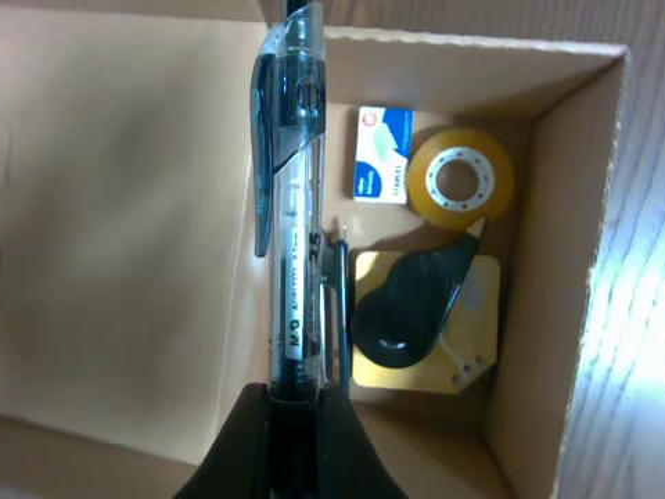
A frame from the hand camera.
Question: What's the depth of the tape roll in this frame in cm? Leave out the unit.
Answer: 24.6

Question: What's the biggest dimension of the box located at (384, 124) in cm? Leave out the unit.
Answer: 5.3

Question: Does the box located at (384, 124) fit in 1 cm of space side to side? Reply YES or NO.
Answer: NO.

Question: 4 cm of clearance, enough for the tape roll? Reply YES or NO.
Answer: NO.

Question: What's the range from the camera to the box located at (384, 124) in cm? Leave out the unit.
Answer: 25.3

